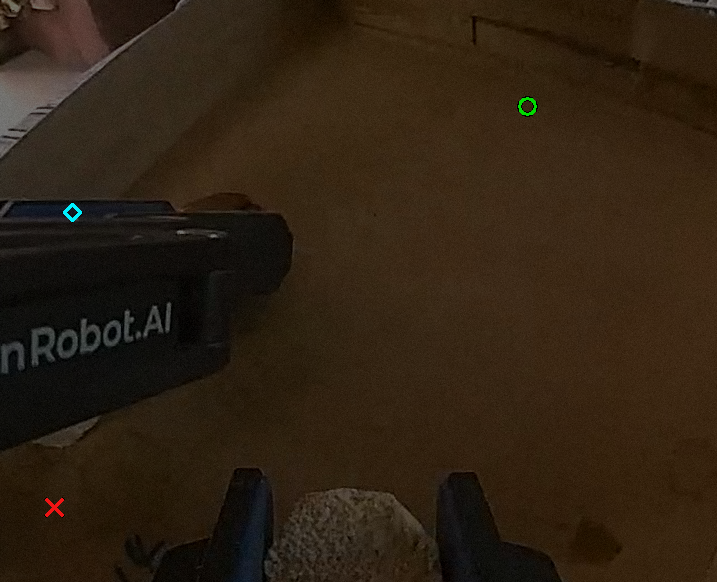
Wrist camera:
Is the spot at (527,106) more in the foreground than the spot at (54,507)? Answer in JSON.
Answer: {"answer": false}
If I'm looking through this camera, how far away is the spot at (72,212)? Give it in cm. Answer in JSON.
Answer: {"answer_cm": 14.3}
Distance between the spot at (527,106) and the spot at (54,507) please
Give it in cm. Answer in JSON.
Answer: {"answer_cm": 17.3}
